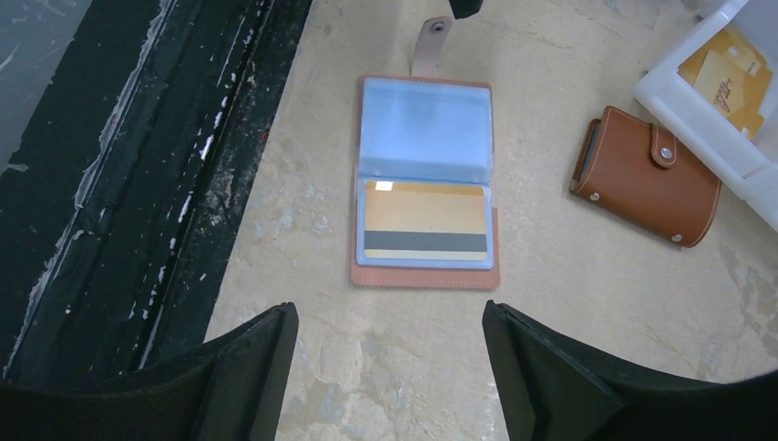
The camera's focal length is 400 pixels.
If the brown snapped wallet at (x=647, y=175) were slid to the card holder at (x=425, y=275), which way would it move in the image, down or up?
down
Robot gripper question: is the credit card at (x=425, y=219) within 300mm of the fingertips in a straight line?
yes
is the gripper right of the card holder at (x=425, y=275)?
no
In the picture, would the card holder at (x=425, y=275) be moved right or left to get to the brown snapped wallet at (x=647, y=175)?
right
